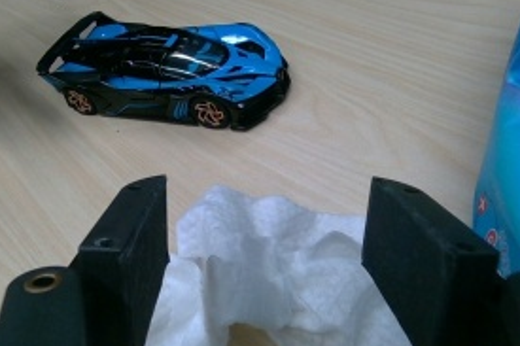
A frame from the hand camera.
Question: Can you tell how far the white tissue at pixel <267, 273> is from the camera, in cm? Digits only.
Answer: 13.4

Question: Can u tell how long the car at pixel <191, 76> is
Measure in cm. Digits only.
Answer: 15.3

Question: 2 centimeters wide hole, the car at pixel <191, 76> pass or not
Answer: no

